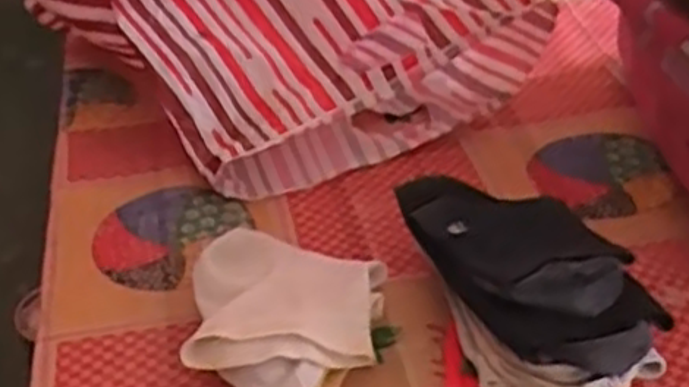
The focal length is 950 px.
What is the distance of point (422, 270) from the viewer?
2.058 feet

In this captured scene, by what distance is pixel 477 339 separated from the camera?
510mm

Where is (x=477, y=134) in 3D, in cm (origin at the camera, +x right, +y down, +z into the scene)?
(10.4, -4.7, 75.2)

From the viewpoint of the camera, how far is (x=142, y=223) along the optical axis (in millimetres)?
669

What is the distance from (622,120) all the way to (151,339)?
0.42m

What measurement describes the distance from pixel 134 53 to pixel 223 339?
1.215 feet

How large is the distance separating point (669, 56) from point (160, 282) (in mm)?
343

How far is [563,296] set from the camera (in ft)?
1.61

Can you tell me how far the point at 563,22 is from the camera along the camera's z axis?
2.858 feet

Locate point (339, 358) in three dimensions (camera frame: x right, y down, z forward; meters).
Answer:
(-0.003, 0.090, 0.521)

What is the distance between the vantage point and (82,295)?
0.61 m

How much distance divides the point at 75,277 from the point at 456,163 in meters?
0.29

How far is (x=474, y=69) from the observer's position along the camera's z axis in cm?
74.4

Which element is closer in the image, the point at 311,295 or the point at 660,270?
the point at 311,295

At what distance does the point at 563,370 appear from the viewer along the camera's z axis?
0.48 m

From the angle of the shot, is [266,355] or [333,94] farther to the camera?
[333,94]

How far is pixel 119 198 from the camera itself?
68.8 cm

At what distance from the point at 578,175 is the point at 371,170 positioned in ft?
0.50

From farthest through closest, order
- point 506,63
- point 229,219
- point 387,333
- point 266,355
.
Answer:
point 506,63 → point 229,219 → point 387,333 → point 266,355

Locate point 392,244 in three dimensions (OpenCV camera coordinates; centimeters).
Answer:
(3.2, 3.4, 64.9)

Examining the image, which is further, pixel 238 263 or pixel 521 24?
pixel 521 24

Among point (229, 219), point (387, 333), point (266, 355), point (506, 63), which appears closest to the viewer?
point (266, 355)
